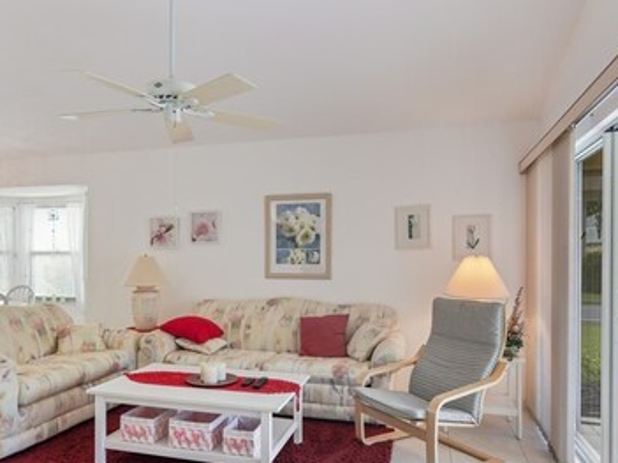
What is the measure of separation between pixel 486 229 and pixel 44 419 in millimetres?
3855

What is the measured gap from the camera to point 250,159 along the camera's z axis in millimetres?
4970

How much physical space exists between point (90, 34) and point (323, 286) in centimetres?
293

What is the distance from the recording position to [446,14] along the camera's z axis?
3.08 m

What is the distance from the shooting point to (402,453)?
10.2 feet

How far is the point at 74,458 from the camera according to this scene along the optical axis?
2.85 meters

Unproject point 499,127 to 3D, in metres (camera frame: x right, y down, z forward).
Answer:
(1.68, -0.92, 4.43)

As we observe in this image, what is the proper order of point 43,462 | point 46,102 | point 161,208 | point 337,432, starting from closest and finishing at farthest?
point 43,462 → point 337,432 → point 46,102 → point 161,208

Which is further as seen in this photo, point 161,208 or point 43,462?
point 161,208

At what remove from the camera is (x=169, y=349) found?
13.4ft

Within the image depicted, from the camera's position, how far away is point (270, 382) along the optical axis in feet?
9.89

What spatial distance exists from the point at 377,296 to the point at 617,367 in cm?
223

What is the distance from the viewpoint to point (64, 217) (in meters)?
6.08

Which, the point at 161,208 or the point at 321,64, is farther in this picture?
the point at 161,208

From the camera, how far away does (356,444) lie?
10.5ft

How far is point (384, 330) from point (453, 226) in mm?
1181

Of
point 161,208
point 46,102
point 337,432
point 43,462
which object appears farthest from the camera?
point 161,208

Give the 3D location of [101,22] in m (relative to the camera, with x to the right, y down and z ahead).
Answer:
(-1.38, -1.37, 3.09)

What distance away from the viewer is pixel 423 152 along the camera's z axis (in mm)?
4574

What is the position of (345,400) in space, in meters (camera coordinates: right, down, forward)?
(0.27, 1.29, 3.59)

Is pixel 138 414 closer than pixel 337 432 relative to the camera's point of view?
Yes

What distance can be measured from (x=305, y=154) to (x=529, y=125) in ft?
6.66

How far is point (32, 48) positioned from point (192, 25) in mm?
1285
